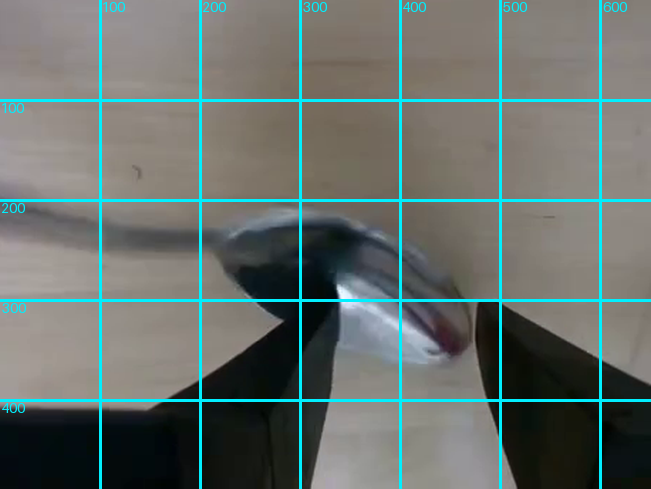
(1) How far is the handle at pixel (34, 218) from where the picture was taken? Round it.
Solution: Approx. 4 inches
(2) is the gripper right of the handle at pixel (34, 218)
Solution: Yes
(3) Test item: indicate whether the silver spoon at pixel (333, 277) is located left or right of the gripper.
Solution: Left
